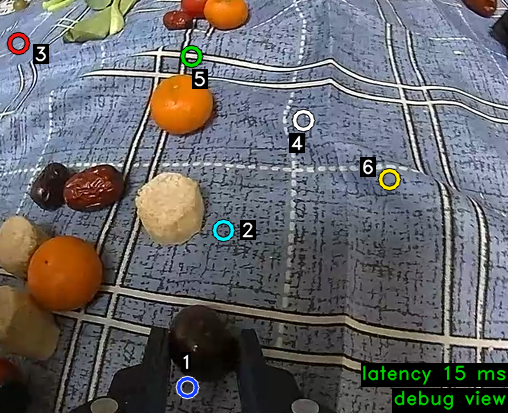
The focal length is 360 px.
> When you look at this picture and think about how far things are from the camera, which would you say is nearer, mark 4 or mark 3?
mark 4
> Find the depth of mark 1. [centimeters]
12 centimeters
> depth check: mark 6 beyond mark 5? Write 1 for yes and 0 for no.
0
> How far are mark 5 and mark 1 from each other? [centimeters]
19 centimeters
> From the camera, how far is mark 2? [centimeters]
15 centimeters
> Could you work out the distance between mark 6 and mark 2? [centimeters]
7 centimeters
